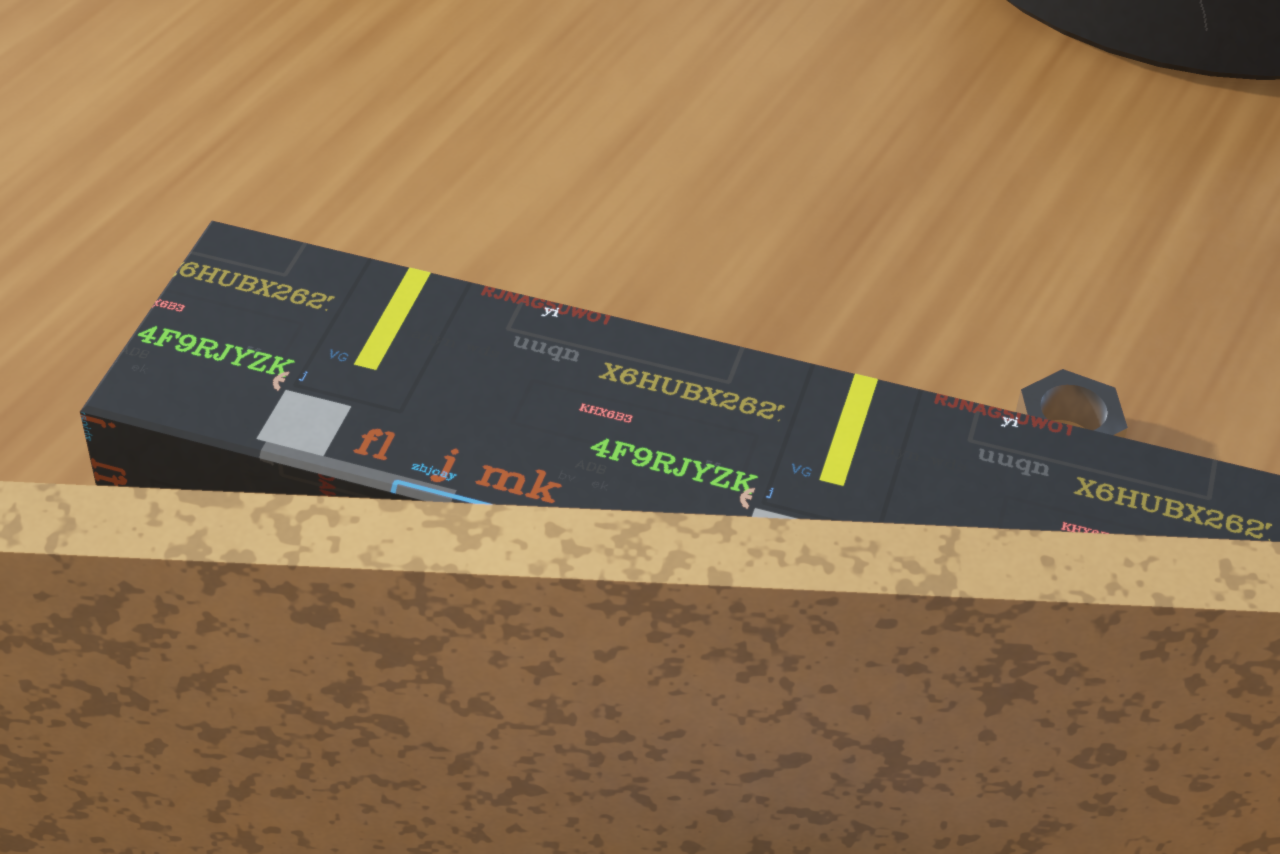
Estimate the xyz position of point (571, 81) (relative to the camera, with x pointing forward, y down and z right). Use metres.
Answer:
(0.418, -0.068, -0.014)

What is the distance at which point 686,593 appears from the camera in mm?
234

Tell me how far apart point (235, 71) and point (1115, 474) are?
0.203 meters

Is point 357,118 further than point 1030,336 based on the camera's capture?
Yes

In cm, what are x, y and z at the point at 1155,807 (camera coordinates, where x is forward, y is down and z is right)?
(26.1, 4.7, 6.4)

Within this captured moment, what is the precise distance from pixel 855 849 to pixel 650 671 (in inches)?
1.77

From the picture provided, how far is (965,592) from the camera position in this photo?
234 millimetres

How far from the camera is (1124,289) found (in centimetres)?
38.2

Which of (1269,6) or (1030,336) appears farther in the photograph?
(1269,6)

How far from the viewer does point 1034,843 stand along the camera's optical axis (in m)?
0.268

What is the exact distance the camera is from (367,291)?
1.045 feet

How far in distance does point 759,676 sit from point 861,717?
0.57 inches

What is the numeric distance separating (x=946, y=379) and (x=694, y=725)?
12.9 cm

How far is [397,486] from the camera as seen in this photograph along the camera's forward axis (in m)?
0.292

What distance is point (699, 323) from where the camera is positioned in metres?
0.371

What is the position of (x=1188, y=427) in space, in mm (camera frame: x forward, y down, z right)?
(358, 0, 93)

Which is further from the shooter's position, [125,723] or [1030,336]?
[1030,336]

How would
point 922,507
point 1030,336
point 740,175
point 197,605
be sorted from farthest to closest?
point 740,175
point 1030,336
point 922,507
point 197,605

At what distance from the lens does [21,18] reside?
0.425 metres

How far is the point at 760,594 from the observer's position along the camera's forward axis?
0.234m

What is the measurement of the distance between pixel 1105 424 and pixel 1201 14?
0.110 meters

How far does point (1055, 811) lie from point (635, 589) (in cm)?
6.7

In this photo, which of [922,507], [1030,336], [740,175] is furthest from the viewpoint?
[740,175]
